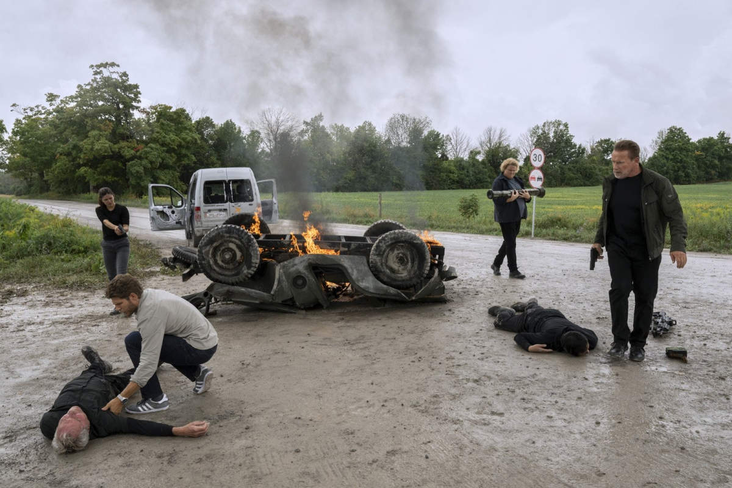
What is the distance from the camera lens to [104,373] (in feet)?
15.6

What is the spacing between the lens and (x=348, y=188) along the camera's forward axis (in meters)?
15.5

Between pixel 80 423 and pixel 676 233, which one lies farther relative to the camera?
pixel 676 233

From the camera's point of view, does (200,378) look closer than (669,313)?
Yes

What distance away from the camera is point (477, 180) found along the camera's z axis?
899 inches

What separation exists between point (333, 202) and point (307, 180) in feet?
27.0

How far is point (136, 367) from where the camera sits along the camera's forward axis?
437cm

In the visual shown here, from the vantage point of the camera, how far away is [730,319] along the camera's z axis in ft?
21.8

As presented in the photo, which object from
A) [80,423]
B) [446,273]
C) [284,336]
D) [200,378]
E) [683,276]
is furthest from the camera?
[683,276]

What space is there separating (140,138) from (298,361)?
1841 inches

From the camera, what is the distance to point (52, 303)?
28.6 feet

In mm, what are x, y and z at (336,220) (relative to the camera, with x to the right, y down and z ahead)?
(-1285, -1020, 23766)

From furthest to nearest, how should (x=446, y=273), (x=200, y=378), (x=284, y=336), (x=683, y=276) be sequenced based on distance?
(x=683, y=276) → (x=446, y=273) → (x=284, y=336) → (x=200, y=378)

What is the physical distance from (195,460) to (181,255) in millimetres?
4384

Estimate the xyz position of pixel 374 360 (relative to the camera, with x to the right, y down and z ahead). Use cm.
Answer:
(9, 116, 545)

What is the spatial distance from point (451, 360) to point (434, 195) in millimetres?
16451

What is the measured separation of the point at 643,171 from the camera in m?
5.23

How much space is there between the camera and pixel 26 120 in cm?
6297

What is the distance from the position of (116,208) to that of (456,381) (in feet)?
19.0

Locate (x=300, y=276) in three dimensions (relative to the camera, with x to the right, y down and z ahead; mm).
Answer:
(-874, 435, 7289)

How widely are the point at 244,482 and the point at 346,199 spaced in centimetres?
1716

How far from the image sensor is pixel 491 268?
10430mm

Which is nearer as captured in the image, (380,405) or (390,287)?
(380,405)
